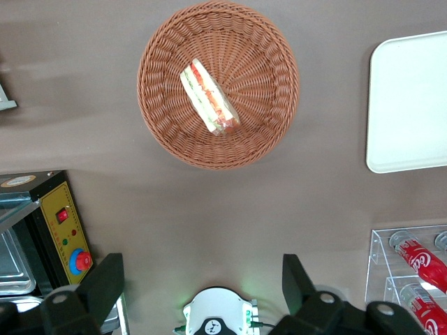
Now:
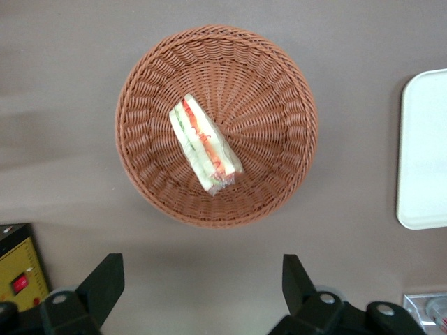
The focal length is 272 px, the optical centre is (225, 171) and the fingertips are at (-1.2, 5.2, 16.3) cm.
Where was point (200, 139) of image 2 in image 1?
[206, 93]
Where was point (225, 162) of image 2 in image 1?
[225, 110]
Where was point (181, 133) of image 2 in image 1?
[190, 90]
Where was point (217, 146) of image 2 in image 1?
[219, 98]
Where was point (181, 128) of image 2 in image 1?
[190, 86]
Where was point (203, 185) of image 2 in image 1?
[208, 128]
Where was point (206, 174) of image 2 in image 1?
[210, 120]
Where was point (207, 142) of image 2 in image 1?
[211, 96]
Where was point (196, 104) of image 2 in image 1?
[202, 66]
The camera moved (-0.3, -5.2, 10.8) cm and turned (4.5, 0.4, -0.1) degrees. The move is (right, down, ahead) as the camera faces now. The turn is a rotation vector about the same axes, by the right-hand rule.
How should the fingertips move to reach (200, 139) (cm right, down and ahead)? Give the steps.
Same point in image 1: (206, 93)
Lens distortion: small
Corrected for the turn = (206, 93) rotated by (-4.5, -0.4, 0.1) degrees = (205, 116)
Shift in y = 116 - 139 = -23 px
Pixels from centre = 116 - 171 = -55 px
Depth = (focal length * move down - pixels from centre * move ahead) / shift = (272 * (-5.2) - (-55) * 10.8) / (-23) = (-1414.4 - (-594)) / (-23) = -820.4 / (-23) = 35.7 cm
Right of the camera = (x - centre x) * depth / focal length = (200 - 225) * 35.7 / 272 = -3.3 cm
Down from the camera = (y - centre y) * depth / focal length = (139 - 171) * 35.7 / 272 = -4.2 cm
Offset = (right, down, depth) - fingertips = (-3.3, -4.2, 35.7) - (-1.2, 5.2, 16.3) = (-2.1, -9.4, 19.4) cm
Between the fingers? no
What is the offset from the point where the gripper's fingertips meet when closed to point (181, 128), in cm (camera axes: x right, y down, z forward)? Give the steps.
Same point in image 1: (190, 86)
Lens distortion: small
Corrected for the turn = (190, 86) rotated by (-4.5, -0.4, 0.1) degrees = (189, 109)
Shift in y = 109 - 128 = -19 px
Pixels from centre = 109 - 171 = -62 px
Depth = (focal length * move down - pixels from centre * move ahead) / shift = (272 * (-5.2) - (-62) * 10.8) / (-19) = (-1414.4 - (-669.6)) / (-19) = -744.8 / (-19) = 39.2 cm
Right of the camera = (x - centre x) * depth / focal length = (181 - 225) * 39.2 / 272 = -6.3 cm
Down from the camera = (y - centre y) * depth / focal length = (128 - 171) * 39.2 / 272 = -6.2 cm
Offset = (right, down, depth) - fingertips = (-6.3, -6.2, 39.2) - (-1.2, 5.2, 16.3) = (-5.1, -11.4, 22.9) cm
Between the fingers? no
